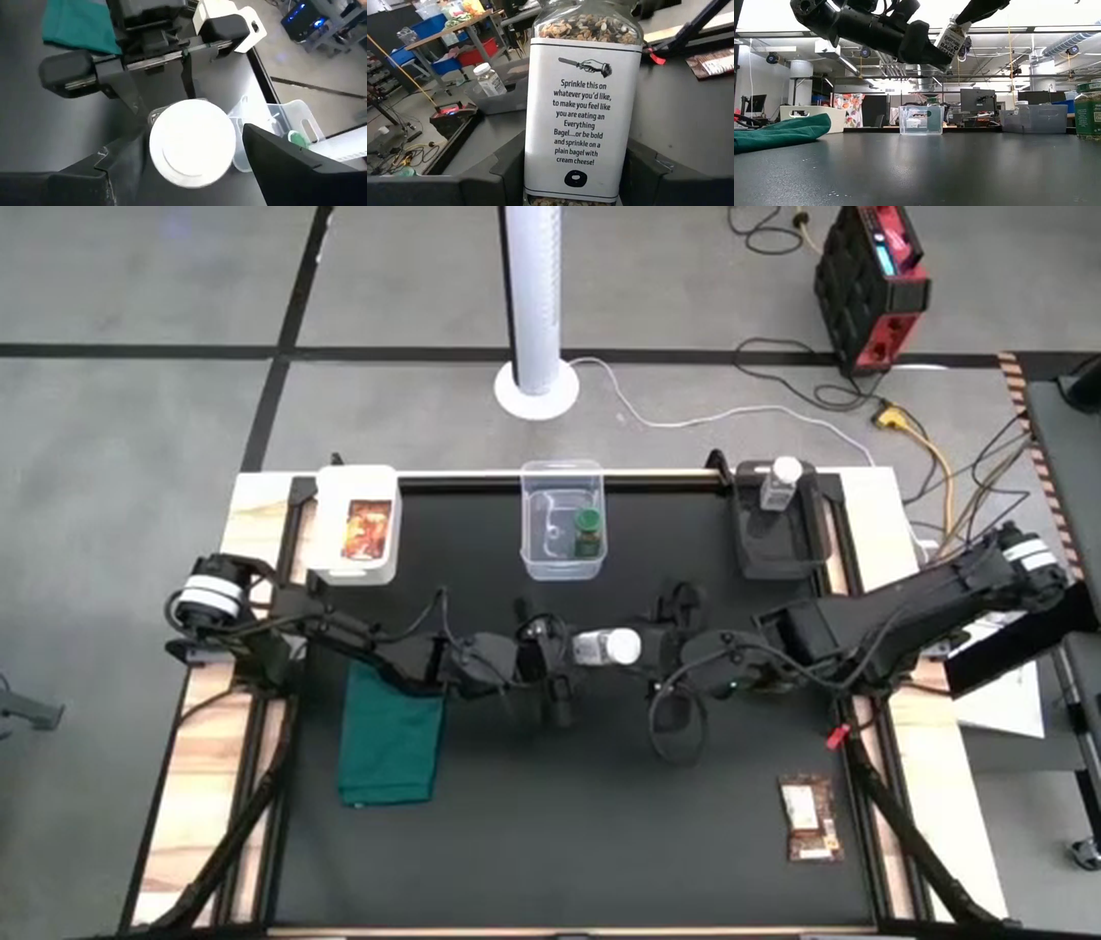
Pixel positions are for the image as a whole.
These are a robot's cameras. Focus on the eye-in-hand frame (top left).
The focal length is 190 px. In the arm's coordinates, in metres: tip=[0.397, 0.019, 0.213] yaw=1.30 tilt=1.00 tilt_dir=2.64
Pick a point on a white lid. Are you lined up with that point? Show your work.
White lid: pixel (192, 142)
Where the gripper would land, going straight down: (200, 134)
Offset right in the image ≈ -0.010 m
Offset up in the image ≈ -0.011 m
Image right, in the arm's axes = (cos(yaw), sin(yaw)) = (cos(1.30), sin(1.30)) = (0.267, 0.964)
Image up, in the arm's axes = (-sin(yaw), cos(yaw)) = (-0.964, 0.267)
Move = offset right · image right + offset up · image up = -0.010 · (0.267, 0.964) + (-0.011) · (-0.964, 0.267) = (0.008, -0.013) m
New position = tip + move = (0.397, 0.019) + (0.008, -0.013) = (0.405, 0.006) m
Length of the move = √(0.008² + (-0.013)²) = 0.015 m
Lined up (within 0.02 m)? 0.015 < 0.02, so yes
